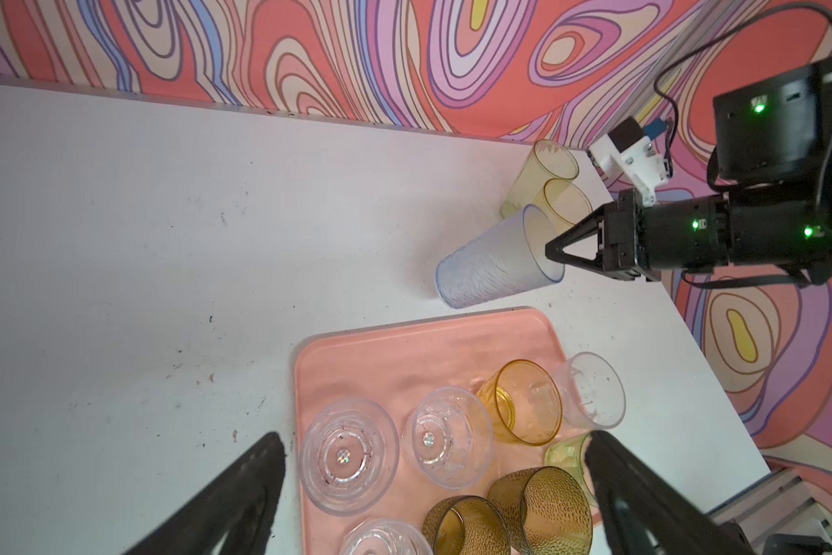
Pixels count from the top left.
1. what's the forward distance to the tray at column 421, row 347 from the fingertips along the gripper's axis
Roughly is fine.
11 in
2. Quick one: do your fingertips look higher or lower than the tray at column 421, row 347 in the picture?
lower
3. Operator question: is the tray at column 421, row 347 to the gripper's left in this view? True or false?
true
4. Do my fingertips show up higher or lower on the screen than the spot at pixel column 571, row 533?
higher
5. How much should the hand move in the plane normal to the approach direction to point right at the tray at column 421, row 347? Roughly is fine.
left: 1 in / down: 7 in
